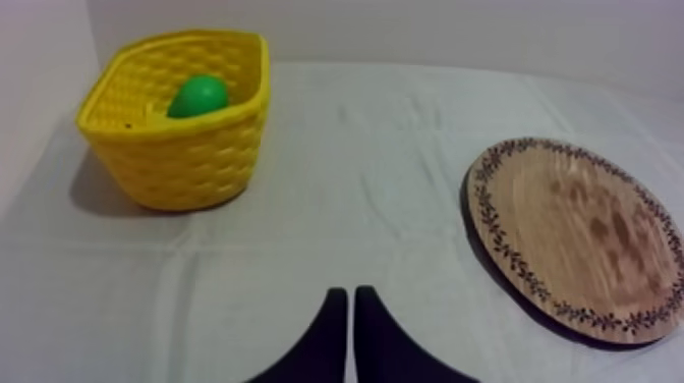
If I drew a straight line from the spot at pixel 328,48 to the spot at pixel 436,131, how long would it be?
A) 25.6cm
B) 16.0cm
A
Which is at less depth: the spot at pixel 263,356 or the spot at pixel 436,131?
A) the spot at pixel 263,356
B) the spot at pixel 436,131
A
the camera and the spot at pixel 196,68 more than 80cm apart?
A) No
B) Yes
A
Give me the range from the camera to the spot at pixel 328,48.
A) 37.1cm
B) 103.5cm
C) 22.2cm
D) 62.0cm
D
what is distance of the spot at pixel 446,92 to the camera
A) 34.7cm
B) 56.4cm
B
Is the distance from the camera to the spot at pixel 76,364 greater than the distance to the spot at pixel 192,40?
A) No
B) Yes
A
